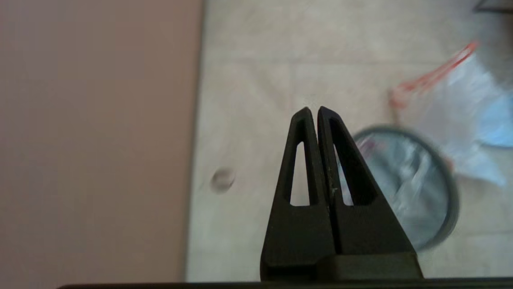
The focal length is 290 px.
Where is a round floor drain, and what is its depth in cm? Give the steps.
Position in the image: (223, 177)
Edge pixels: (216, 192), (228, 168)
Apparent size = sqrt((228 - 216)**2 + (192 - 168)**2) = 27 px
True size ~ 7.5 cm
Distance = focal length * true size / apparent size = 290 * 7.5 / 27 = 80.6 cm
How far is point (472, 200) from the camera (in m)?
0.870
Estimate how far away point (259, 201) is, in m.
0.800
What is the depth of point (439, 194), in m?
0.598
